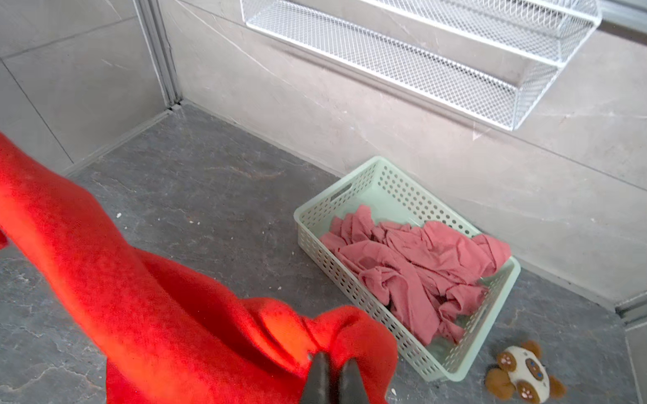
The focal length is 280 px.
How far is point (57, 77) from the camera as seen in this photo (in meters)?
0.58

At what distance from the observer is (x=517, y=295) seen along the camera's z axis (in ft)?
1.73

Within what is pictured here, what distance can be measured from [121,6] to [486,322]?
0.91 meters

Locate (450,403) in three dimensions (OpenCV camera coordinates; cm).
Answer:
(19.4, 28.7, 40.7)

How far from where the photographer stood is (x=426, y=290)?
0.47 m

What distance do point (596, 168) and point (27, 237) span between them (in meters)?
0.65

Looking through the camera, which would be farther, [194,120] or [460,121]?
[194,120]

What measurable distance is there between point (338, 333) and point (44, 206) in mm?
139

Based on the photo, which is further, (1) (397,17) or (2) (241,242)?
(2) (241,242)

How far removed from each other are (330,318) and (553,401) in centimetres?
54.7

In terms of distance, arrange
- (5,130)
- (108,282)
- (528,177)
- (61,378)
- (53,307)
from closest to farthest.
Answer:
1. (108,282)
2. (61,378)
3. (53,307)
4. (528,177)
5. (5,130)

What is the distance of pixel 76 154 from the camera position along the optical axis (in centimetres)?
66.9

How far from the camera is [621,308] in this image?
21.65 inches

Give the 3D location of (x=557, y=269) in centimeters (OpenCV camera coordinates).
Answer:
(51.0, 13.9, 57.8)

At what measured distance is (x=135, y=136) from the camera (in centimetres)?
67.5

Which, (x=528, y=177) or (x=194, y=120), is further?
(x=194, y=120)

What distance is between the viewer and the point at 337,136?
642 millimetres

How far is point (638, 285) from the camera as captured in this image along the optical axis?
1.689ft

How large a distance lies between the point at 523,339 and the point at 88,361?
0.69m

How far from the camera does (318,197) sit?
0.51m

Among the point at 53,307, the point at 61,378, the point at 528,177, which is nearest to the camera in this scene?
the point at 61,378

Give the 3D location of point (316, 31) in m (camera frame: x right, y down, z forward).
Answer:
(-0.011, -0.254, 0.449)

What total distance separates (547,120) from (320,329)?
511 millimetres
